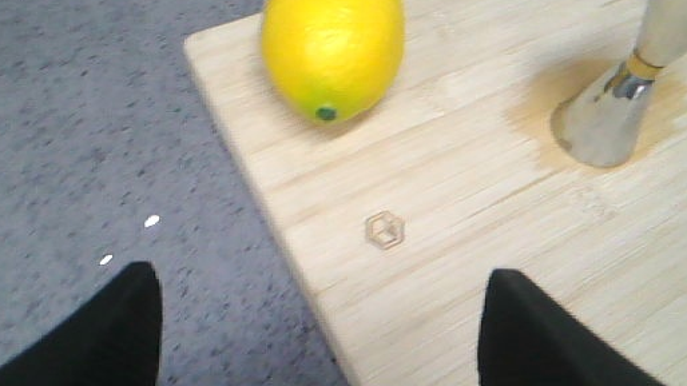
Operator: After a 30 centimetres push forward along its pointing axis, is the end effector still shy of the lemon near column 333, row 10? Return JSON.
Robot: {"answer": false}
